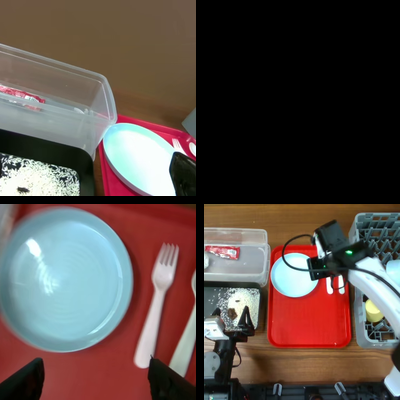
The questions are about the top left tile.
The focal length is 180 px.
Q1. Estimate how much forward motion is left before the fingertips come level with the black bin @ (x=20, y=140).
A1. 14.1cm

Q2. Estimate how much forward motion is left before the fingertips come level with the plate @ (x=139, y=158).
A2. 20.2cm

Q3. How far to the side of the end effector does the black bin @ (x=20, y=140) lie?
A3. left by 9.9cm

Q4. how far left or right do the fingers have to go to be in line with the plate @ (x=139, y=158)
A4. right by 11.1cm

